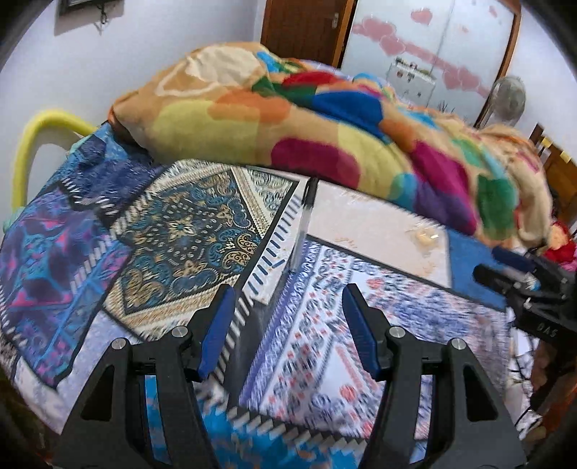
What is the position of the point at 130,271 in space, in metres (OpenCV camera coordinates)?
(-0.156, 0.038, 0.175)

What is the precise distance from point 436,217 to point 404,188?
0.249 feet

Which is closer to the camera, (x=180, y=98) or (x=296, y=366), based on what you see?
(x=296, y=366)

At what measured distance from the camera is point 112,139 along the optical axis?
0.337 metres

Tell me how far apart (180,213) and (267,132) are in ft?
0.549

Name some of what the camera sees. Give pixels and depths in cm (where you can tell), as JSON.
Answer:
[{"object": "fan", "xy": [509, 99]}, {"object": "yellow tube", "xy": [29, 144]}, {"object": "wrapper", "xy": [424, 234], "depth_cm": 24.9}, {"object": "pen", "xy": [303, 223], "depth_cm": 23.4}]

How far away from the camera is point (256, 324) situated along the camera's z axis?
0.165m

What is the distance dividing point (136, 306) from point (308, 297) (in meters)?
0.156

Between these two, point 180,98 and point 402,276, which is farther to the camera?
point 180,98

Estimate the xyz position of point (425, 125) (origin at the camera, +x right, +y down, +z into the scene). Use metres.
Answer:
(0.257, -0.201, 0.324)

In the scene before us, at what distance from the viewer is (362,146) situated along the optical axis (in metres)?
0.311

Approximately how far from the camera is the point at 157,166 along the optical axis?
0.889ft

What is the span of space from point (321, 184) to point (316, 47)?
2451mm

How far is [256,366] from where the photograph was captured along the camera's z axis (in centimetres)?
14.4

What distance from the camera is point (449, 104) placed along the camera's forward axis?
1.364 metres

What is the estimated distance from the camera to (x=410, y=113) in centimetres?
40.1

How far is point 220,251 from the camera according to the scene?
0.202 m

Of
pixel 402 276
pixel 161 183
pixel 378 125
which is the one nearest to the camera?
pixel 402 276
